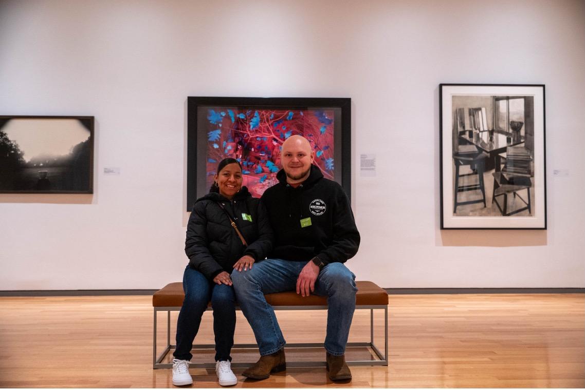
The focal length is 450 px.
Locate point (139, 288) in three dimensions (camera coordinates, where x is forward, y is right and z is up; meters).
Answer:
(4.93, -1.68, -1.03)

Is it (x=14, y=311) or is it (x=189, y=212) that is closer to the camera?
(x=14, y=311)

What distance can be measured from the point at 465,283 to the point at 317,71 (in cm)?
291

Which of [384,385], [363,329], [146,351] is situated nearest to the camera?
[384,385]

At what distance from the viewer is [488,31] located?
16.8 ft

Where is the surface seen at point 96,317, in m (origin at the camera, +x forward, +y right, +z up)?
(3.84, -1.68, -1.06)

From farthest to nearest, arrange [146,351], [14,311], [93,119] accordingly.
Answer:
[93,119], [14,311], [146,351]

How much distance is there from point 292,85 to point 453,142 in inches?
75.4

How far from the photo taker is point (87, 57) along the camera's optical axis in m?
4.99

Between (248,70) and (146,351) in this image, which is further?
(248,70)

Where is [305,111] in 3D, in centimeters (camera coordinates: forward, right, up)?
(498, 14, 94)

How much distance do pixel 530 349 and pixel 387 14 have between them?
3.81 m

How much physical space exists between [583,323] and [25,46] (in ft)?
20.1

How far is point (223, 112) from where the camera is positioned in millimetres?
4945

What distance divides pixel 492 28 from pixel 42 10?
5.09 m

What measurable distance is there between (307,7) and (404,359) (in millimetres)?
3958

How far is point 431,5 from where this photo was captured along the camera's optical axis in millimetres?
5117

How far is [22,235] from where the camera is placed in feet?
16.1

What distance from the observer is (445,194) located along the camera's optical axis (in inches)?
196

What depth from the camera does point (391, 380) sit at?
237 cm

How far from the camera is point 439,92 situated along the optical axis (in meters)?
5.04

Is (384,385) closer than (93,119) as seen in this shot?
Yes

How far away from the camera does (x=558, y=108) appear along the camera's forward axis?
5.12 meters
